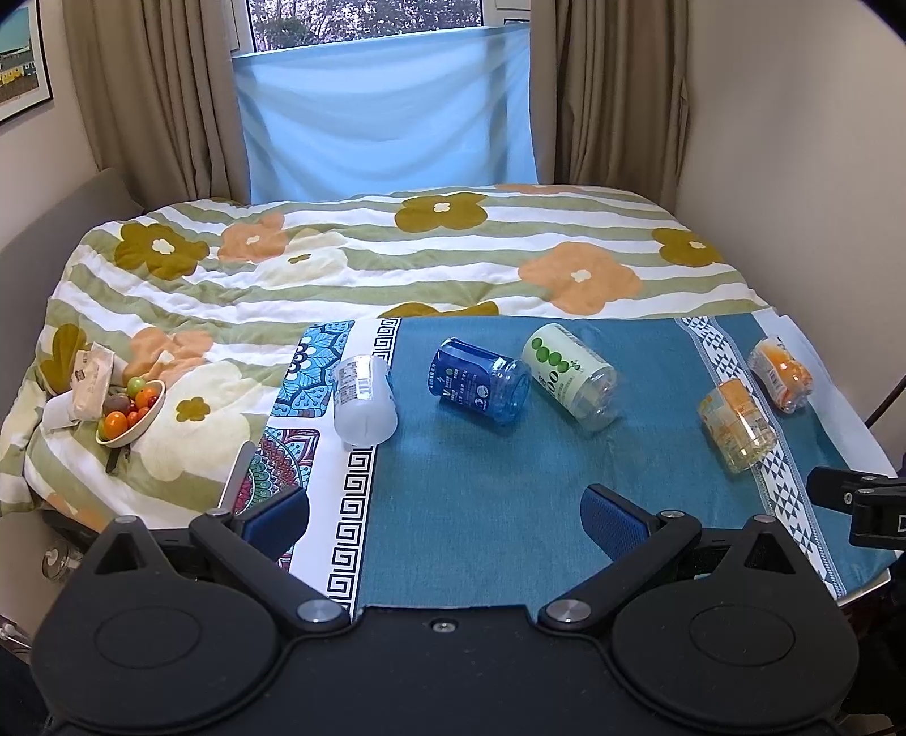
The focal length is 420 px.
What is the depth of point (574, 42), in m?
1.014
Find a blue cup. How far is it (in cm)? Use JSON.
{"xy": [482, 381], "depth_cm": 39.3}
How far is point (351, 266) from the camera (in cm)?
100.5
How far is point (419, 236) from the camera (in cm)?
107.5
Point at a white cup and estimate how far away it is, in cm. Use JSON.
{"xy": [363, 399], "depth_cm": 38.4}
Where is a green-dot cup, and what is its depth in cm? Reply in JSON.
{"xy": [569, 375], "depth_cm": 39.3}
